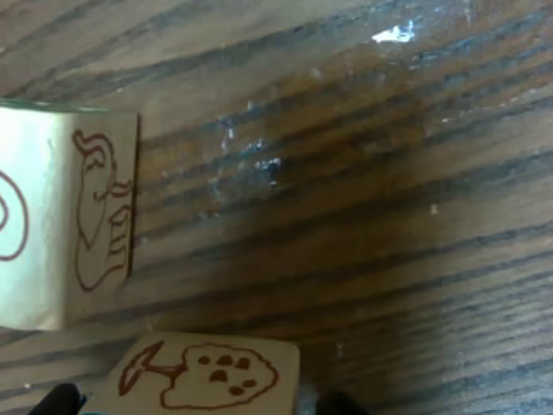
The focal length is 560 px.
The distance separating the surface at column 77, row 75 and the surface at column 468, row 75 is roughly 67 millimetres.
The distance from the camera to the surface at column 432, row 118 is 95 millimetres.
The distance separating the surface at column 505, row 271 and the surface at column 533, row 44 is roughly 37 millimetres.
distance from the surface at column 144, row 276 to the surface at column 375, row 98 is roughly 52 millimetres
